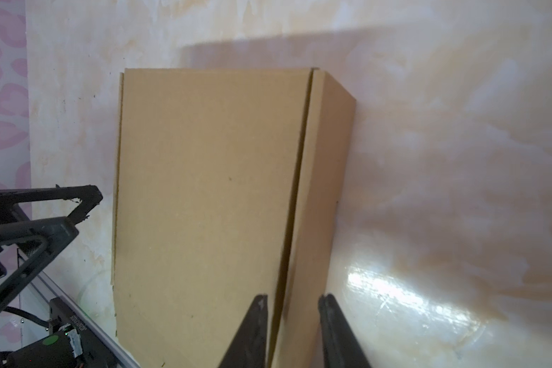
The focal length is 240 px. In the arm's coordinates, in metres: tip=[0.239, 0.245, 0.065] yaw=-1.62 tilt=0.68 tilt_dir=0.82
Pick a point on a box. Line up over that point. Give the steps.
Box: at (232, 160)
Where the gripper would land: (305, 293)
Offset right in the picture: about -0.035 m
Offset up in the picture: about 0.055 m
Picture right, in the arm's axes = (cos(yaw), sin(yaw)) = (cos(-1.62), sin(-1.62)) = (-0.049, -0.999)
Picture up, in the arm's axes = (-sin(yaw), cos(yaw)) = (0.999, -0.049)
Move = offset right * picture right + offset up * picture up = -0.035 * (-0.049, -0.999) + 0.055 * (0.999, -0.049) = (0.057, 0.032) m
Goal = tip + move = (0.239, 0.245) + (0.057, 0.032) = (0.296, 0.277) m
Length of the move = sqrt(0.057^2 + 0.032^2) = 0.065 m
Lined up before moving (within 0.02 m)? 0.065 >= 0.02, so no
